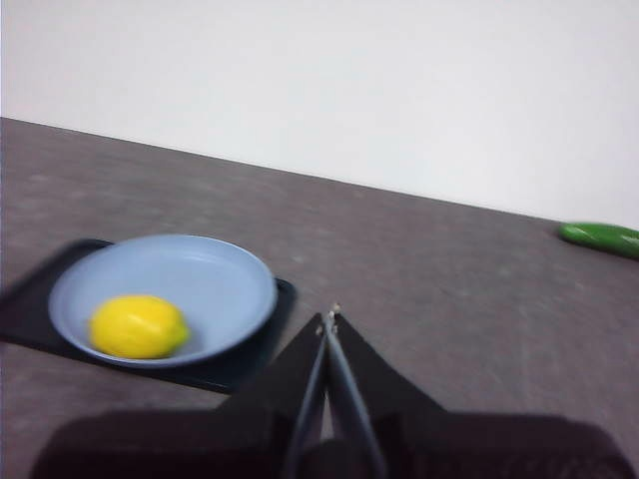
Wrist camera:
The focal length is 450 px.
the lemon @ 136,325 range from camera:
352 mm.
lens-to-plate @ 215,280 distance:
485 mm.
breadth of the lemon @ 136,325:
50 mm.
straight-line distance the plate @ 215,280 to the lemon @ 136,325:
137 mm.
